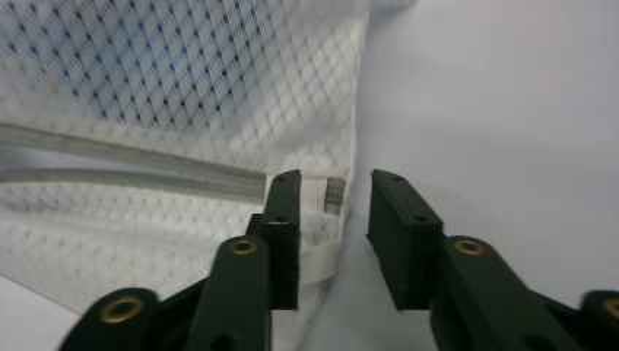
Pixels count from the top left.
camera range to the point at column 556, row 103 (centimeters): 14.0
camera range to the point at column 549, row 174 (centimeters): 12.1
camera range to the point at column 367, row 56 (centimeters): 16.8
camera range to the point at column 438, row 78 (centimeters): 15.6
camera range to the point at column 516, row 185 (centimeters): 12.0
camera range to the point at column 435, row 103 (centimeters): 14.7
